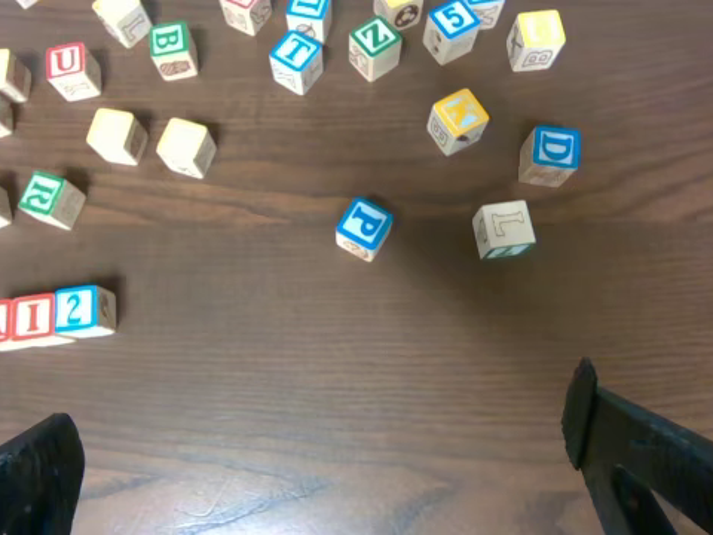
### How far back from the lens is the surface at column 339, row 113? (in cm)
38.2 cm

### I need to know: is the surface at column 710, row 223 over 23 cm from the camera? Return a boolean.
true

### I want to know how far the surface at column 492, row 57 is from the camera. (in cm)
39.7 cm

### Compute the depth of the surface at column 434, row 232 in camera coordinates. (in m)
0.358 m

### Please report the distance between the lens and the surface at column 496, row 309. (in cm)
34.5 cm

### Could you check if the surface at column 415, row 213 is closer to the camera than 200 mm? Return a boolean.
false

